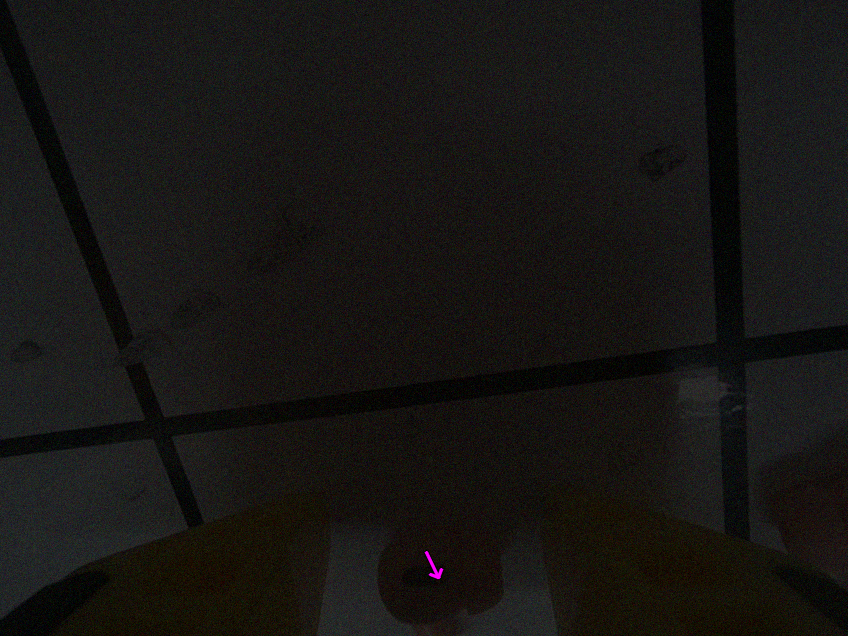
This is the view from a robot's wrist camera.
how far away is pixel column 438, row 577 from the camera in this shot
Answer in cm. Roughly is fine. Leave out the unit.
9

